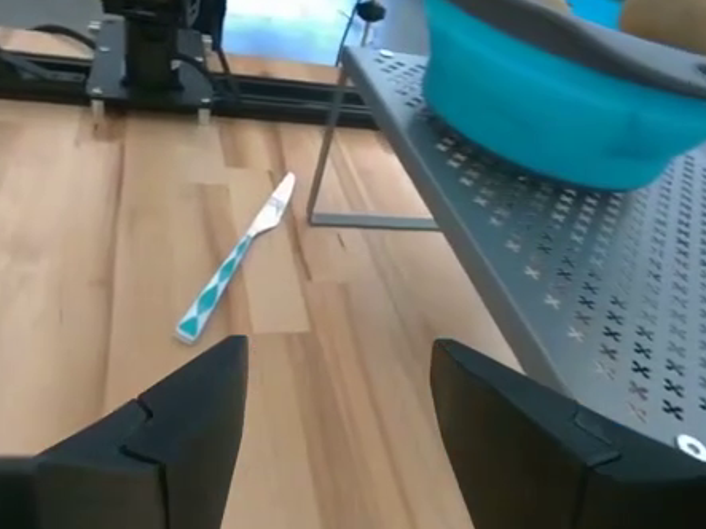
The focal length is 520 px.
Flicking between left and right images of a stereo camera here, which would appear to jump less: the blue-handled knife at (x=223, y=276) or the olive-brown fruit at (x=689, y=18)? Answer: the blue-handled knife
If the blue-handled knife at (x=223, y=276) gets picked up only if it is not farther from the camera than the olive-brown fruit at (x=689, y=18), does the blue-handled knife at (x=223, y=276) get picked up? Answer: no
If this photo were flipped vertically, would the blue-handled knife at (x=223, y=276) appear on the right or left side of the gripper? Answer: left
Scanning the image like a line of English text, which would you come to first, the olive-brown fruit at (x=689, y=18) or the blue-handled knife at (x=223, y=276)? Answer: the blue-handled knife
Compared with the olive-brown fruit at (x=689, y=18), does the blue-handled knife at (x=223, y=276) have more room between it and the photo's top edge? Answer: yes
